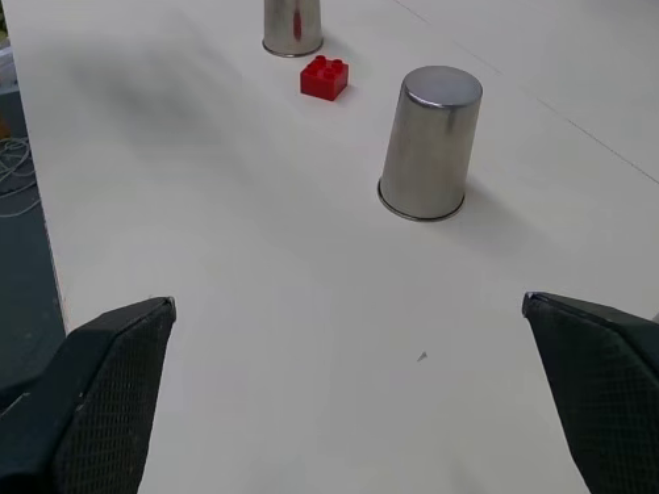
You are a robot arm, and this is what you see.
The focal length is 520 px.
depth at the point at (x=79, y=191):
0.346 metres
depth reading for the point at (x=575, y=344):
0.088 metres
Distance (the point at (x=95, y=371), the point at (x=443, y=222)):
0.285 metres
the point at (x=488, y=225) depth:
0.330 metres
the point at (x=443, y=222) z distance from camera:
0.330 metres
the point at (x=414, y=151) distance from lens:
0.308 metres
the point at (x=95, y=371) depth value:
0.067 metres
the point at (x=429, y=114) depth from viewpoint:
0.291 metres
